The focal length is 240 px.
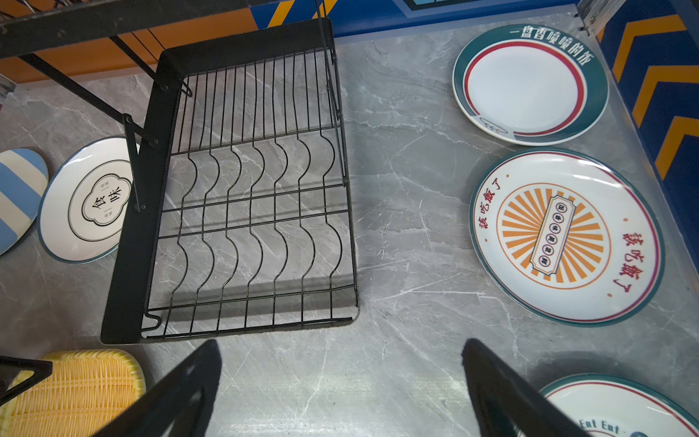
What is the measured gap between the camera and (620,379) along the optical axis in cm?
24.9

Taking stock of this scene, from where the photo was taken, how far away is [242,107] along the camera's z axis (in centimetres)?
42.3

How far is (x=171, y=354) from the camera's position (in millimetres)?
328

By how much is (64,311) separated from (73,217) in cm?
13.8

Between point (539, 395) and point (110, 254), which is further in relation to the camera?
point (110, 254)

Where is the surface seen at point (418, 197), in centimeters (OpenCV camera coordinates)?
(10.9, -2.1, 34.6)

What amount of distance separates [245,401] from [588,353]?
0.400 m

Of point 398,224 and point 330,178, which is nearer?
point 398,224

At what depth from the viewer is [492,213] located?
0.321 meters

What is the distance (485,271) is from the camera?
0.309 metres

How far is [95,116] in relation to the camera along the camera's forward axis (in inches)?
18.72

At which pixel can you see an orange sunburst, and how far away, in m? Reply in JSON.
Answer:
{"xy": [565, 236], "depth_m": 0.304}

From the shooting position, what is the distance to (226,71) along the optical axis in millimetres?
452

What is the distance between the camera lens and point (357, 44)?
44.3 centimetres

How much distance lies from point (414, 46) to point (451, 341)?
0.433 m

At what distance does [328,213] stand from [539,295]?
276 mm

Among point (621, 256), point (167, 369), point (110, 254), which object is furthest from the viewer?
point (110, 254)

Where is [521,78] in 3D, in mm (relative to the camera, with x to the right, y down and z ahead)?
(275, -194, 375)
